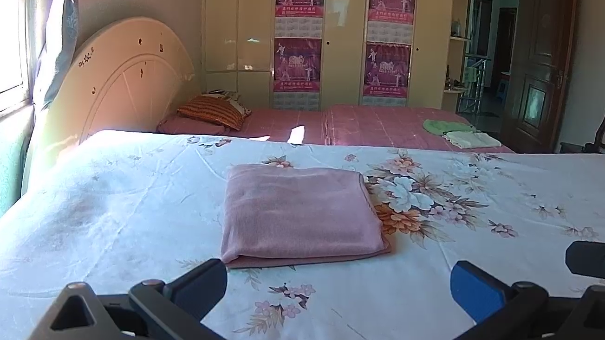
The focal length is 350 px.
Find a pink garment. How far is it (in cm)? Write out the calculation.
Position in the image: (298, 214)
Edge pixels: (223, 216), (375, 209)
Apparent size = sqrt((375 - 223)**2 + (216 - 209)**2) = 152 px
True size ~ 23.6 cm
Distance = focal length * true size / apparent size = 350 * 23.6 / 152 = 54.3 cm
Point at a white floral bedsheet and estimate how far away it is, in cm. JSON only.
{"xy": [512, 201], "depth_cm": 67.5}
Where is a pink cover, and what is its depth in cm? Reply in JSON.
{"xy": [377, 126], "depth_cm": 197.6}
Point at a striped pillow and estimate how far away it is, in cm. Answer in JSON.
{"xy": [215, 112], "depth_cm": 194.7}
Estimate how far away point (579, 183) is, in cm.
77.3
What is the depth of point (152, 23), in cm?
153.1
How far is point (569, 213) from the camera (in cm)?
63.4
